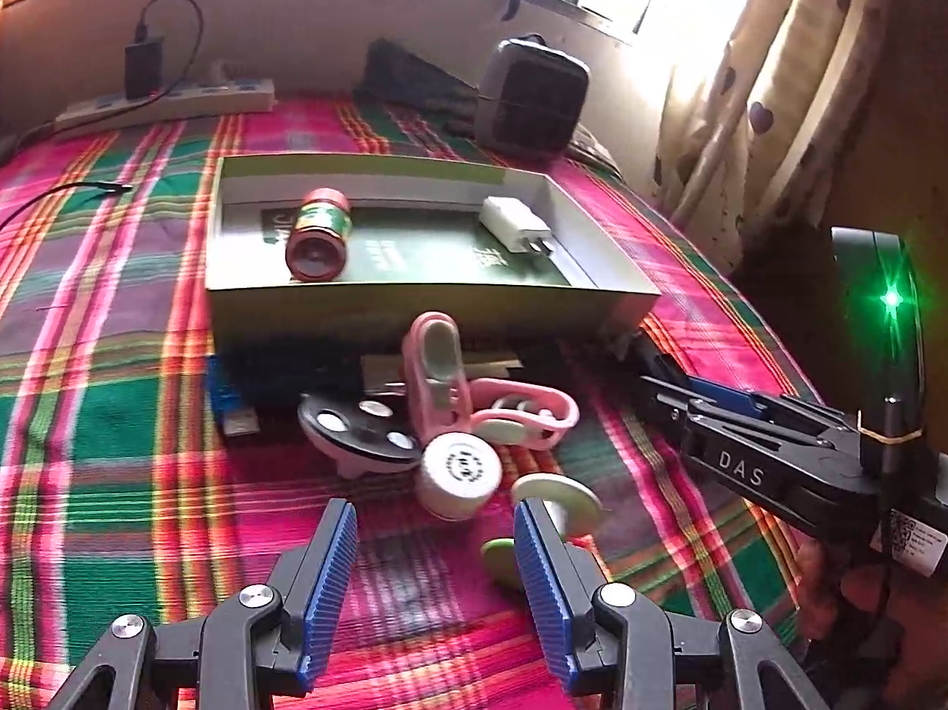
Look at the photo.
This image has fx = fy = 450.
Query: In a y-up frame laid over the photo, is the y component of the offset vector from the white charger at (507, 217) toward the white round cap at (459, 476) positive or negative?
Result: negative
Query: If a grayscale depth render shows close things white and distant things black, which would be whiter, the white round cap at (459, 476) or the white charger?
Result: the white round cap
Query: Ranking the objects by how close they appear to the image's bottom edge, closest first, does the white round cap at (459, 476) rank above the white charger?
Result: yes
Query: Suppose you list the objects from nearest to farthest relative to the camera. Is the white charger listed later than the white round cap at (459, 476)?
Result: yes
